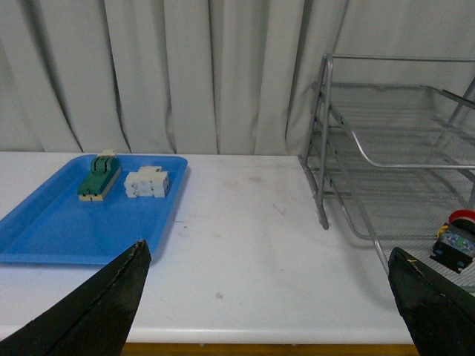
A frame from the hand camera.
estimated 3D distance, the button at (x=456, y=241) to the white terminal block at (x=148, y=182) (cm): 49.2
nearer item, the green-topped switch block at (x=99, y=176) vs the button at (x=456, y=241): button
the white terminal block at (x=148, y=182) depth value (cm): 57.7
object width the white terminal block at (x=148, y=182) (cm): 8.4
